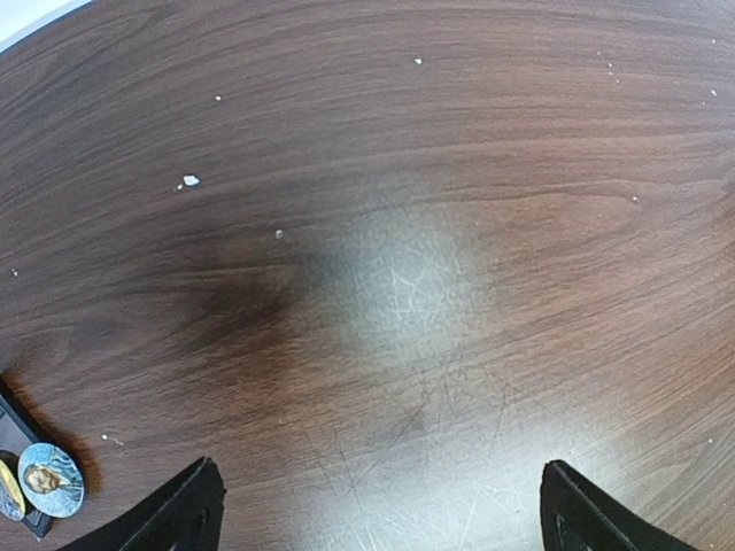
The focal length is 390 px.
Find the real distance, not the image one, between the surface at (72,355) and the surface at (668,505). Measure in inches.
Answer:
About 15 in
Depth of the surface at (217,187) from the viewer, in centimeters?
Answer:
About 17 cm
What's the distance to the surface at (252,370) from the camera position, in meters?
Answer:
About 0.17 m
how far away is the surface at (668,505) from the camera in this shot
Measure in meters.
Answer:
About 0.19 m
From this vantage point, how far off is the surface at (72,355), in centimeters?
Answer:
About 16 cm
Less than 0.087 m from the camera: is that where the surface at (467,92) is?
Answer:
No
